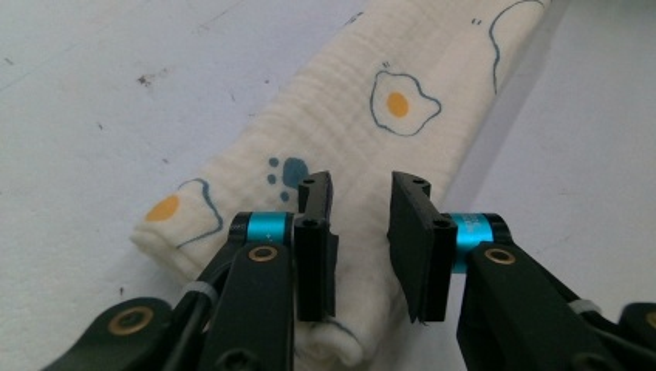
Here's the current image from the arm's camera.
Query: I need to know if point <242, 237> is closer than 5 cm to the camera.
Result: No
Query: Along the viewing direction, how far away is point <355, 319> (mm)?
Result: 84 mm from the camera.
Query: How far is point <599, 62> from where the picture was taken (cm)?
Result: It's about 17.5 cm away.
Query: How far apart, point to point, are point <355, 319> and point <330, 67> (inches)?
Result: About 3.8 in.
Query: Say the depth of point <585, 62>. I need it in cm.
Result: Estimated at 17.4 cm.
